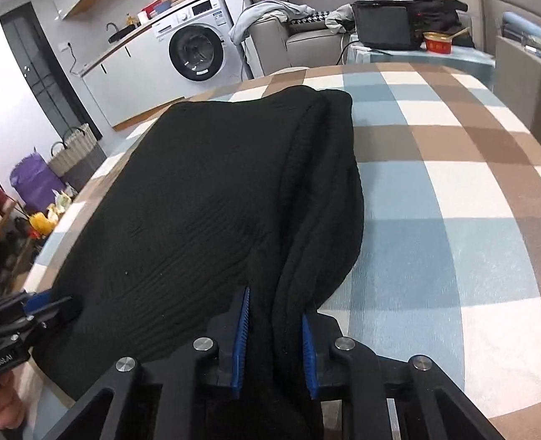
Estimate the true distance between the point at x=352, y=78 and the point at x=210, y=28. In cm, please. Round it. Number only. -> 189
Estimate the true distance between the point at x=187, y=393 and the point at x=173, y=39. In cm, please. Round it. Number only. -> 248
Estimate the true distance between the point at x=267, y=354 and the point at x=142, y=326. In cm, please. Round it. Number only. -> 9
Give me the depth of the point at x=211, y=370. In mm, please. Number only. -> 68
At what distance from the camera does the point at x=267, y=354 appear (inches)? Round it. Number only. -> 4
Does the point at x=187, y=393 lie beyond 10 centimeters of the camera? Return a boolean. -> False
